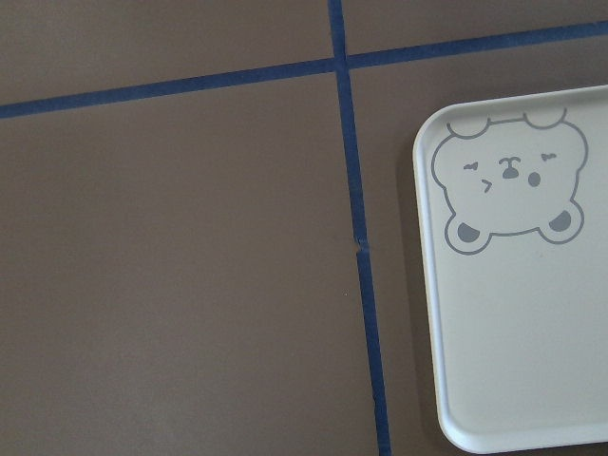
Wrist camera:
- the spot at (347, 397) depth (from camera): 353 millimetres
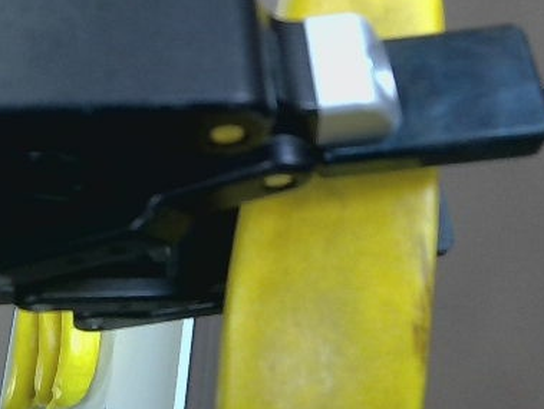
- the spot at (226, 127) depth (from camera): 95 millimetres
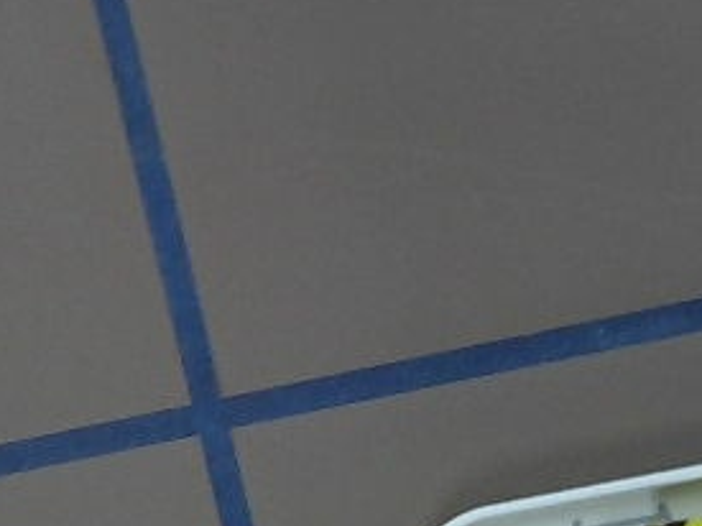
- the spot at (21, 501) depth (from camera): 362 millimetres
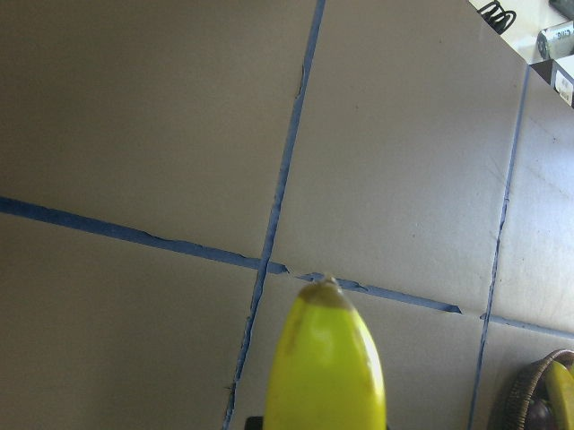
- the spot at (492, 399) depth (from camera): 620 millimetres
